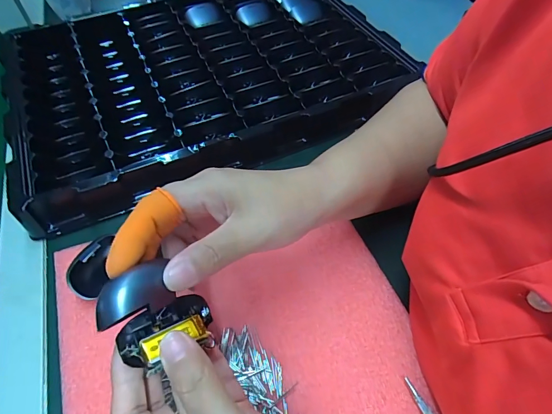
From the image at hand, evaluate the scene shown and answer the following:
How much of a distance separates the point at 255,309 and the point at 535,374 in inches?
7.50

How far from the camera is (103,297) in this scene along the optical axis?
20.2 cm

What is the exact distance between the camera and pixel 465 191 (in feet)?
0.688

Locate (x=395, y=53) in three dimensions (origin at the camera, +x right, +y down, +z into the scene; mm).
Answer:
(151, -195, 468)

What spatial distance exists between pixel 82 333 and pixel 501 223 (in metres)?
0.301

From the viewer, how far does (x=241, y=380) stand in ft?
0.875

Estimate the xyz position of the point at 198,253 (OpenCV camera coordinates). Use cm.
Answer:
(-4.5, 2.7, 21.2)

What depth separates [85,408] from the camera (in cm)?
26.1

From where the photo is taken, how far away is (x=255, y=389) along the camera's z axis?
0.264m

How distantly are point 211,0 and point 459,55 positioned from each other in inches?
16.68

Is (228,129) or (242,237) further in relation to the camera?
(228,129)

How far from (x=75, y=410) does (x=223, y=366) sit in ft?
0.406

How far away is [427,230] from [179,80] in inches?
13.66

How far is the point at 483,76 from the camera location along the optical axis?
9.01 inches

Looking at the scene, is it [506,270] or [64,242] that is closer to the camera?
[506,270]

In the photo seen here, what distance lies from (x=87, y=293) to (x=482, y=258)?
284mm

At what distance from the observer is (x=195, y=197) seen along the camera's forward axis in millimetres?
225

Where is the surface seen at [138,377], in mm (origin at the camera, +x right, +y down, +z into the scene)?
(-77, 96, 207)

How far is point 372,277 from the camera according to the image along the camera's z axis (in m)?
0.317

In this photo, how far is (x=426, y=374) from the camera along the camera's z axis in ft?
0.848

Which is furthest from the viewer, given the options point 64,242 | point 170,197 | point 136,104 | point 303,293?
point 136,104

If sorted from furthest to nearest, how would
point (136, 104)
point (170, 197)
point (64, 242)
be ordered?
point (136, 104), point (64, 242), point (170, 197)

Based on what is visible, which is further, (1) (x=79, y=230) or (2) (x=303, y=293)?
(1) (x=79, y=230)
